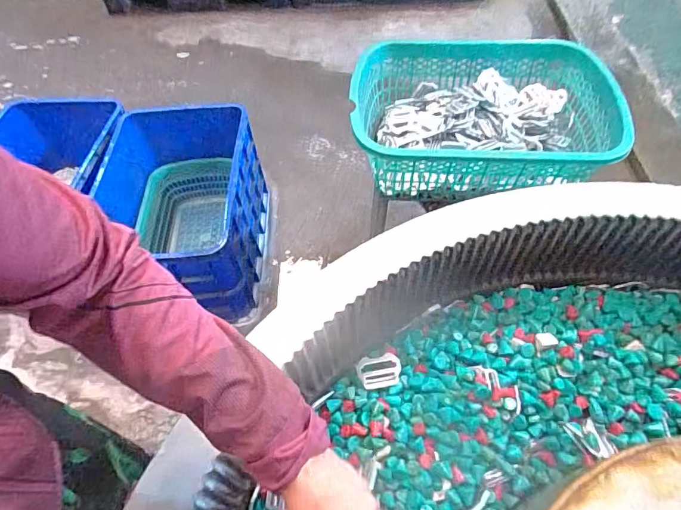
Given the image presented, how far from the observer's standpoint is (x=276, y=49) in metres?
2.393

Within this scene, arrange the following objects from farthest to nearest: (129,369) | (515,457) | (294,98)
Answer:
(294,98) > (515,457) > (129,369)

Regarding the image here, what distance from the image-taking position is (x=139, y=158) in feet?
5.198

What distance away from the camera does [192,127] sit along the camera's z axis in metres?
1.537

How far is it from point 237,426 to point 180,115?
1.400 meters

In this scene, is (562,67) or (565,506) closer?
(565,506)

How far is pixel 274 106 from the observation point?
89.42 inches

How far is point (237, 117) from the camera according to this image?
1499 millimetres

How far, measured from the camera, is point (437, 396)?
1.875 ft

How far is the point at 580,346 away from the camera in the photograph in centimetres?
59.8

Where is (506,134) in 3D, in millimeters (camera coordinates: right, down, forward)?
(300, -218, 815)

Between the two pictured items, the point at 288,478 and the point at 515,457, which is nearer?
the point at 288,478

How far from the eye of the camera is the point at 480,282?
0.654 metres

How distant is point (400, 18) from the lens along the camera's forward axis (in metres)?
2.438

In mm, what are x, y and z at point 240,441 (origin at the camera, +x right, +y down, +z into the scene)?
(-73, 136, 328)

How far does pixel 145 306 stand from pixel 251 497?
1.083ft

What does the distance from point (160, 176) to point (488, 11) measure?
1.935 m

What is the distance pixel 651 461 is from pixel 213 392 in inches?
14.77

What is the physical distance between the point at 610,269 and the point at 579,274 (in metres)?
0.039

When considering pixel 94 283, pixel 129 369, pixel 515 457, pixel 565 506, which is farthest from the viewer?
pixel 515 457

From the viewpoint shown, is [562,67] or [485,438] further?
[562,67]

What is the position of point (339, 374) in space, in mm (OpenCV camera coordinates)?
(-2, 159, 599)

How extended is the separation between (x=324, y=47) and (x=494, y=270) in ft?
6.462
